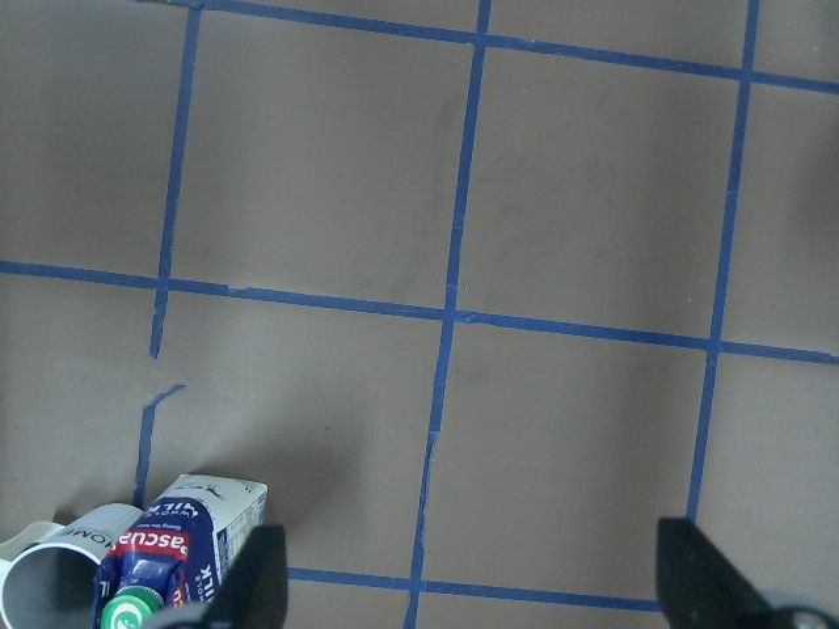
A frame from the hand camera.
<question>Based on the wrist camera, what up or down move of the end effector aligns it with the milk at (x=164, y=557)?</question>
<answer>Down: 108 mm</answer>
<question>Given the gripper's current pointing direction, how far ahead of the fingertips is the milk at (x=164, y=557)?</question>
<answer>Approximately 189 mm</answer>
<question>sideways move needed to align with the milk at (x=164, y=557)?</question>
<answer>Left: 165 mm</answer>
